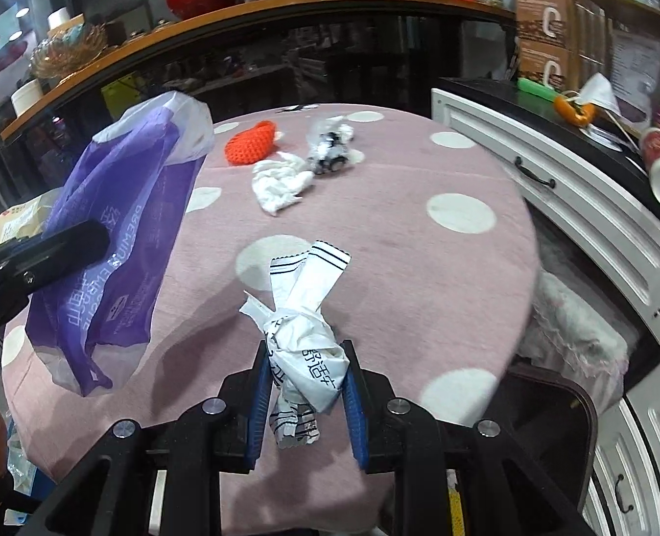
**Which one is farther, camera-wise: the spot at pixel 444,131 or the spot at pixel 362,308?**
spot at pixel 444,131

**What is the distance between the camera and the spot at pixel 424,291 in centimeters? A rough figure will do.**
21

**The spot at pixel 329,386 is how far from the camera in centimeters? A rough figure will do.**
10

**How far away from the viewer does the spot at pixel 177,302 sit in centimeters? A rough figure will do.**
23

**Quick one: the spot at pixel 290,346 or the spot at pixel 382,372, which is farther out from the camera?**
spot at pixel 382,372

